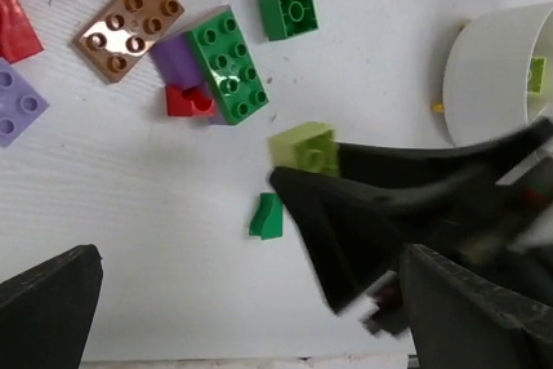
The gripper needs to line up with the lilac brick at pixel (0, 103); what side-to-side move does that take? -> 12.2 cm to the left
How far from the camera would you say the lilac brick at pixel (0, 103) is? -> 24.1 cm
